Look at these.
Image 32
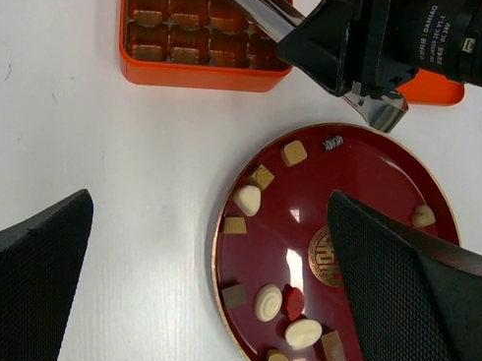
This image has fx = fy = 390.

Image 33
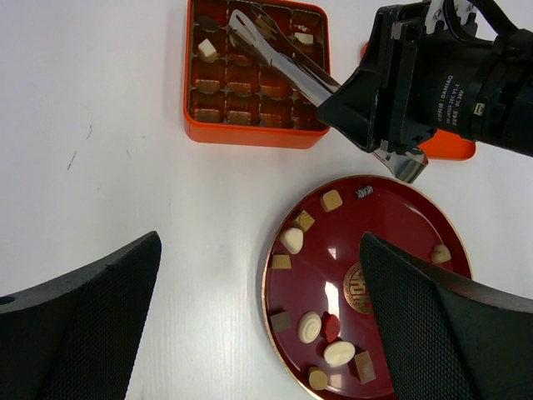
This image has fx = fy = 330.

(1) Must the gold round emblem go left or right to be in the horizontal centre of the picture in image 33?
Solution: Left
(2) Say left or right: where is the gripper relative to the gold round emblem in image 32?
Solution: Left
